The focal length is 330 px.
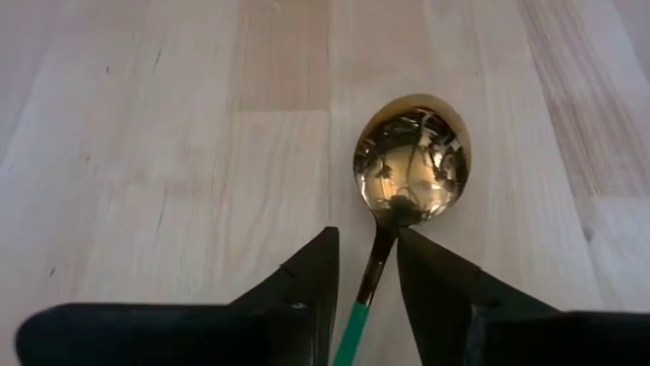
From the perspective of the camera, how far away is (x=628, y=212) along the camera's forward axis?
0.405ft

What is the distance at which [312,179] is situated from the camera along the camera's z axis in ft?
0.432

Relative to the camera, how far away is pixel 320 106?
144mm

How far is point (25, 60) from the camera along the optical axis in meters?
0.159

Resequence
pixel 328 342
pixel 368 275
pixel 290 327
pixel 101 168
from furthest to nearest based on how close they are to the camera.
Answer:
pixel 101 168 → pixel 368 275 → pixel 328 342 → pixel 290 327

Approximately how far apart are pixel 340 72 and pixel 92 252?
125 mm

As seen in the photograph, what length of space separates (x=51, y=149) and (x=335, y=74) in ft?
0.421

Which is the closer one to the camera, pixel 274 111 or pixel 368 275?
pixel 368 275

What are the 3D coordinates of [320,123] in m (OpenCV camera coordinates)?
(-0.003, -0.027, 0.141)

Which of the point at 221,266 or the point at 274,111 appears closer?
the point at 221,266

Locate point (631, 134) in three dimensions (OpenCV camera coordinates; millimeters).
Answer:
(126, -21, 135)

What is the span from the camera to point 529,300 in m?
0.060

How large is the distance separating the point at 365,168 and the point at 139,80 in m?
0.116

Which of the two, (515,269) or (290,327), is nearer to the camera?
(290,327)

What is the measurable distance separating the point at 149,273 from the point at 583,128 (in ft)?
0.599

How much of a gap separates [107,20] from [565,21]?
8.99 inches

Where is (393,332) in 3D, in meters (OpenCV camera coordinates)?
(0.022, 0.050, 0.111)

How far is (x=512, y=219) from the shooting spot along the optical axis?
4.87 inches

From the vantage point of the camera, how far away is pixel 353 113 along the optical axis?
0.142 meters

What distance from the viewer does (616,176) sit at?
0.422 feet

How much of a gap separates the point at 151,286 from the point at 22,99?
11.3 cm

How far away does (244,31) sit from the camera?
6.35 inches

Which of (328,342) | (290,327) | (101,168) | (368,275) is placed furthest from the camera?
(101,168)
